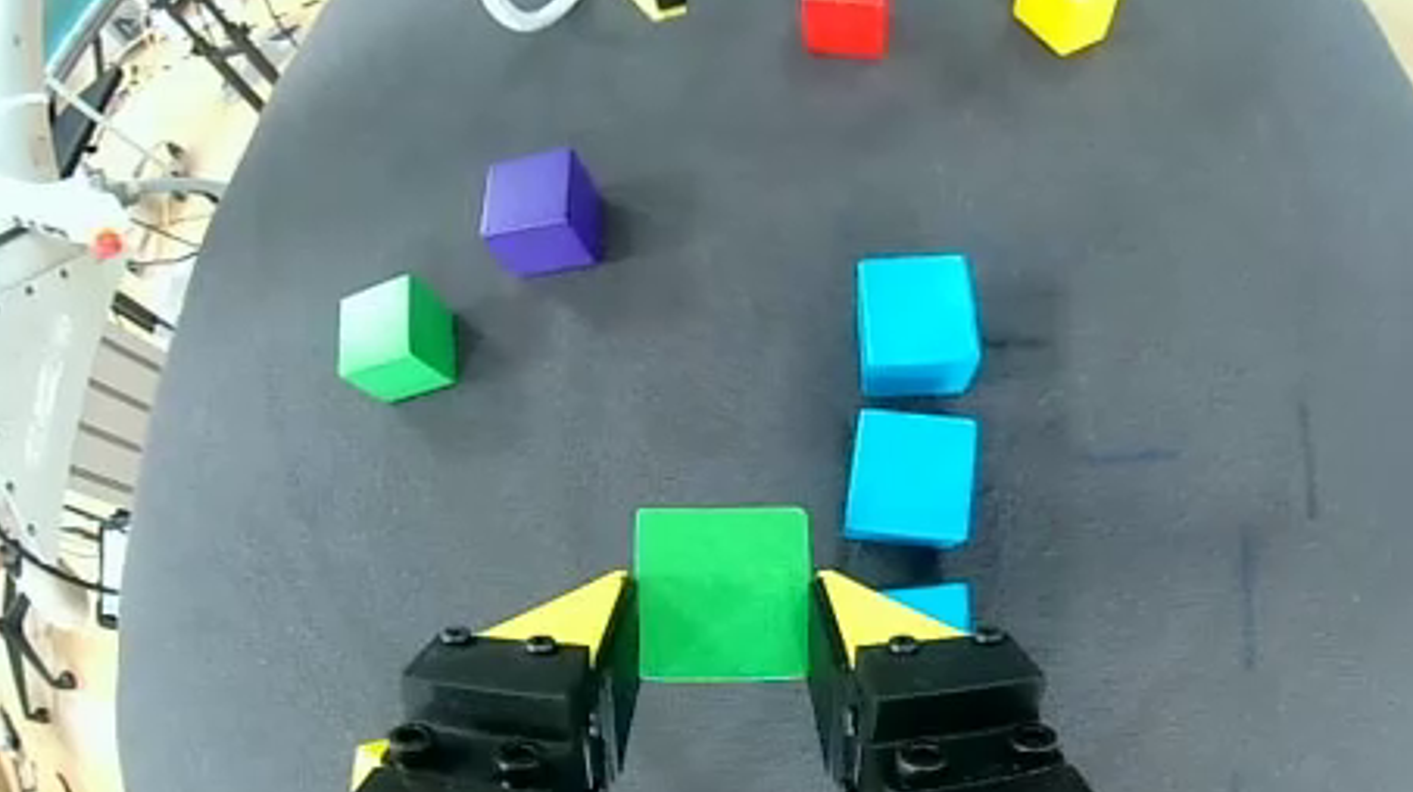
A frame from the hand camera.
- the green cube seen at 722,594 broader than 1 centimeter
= yes
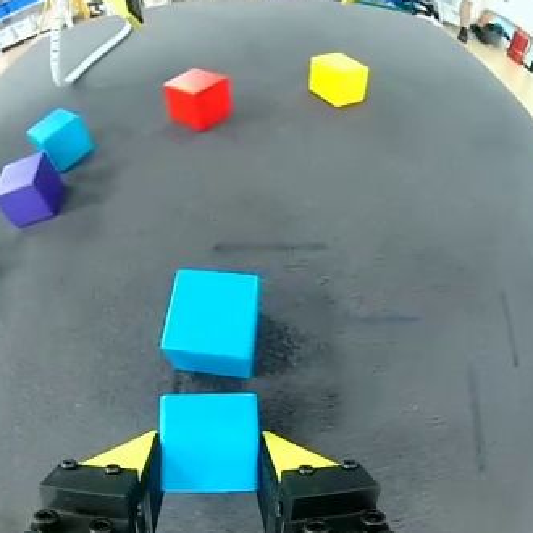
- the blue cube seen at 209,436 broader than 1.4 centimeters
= yes
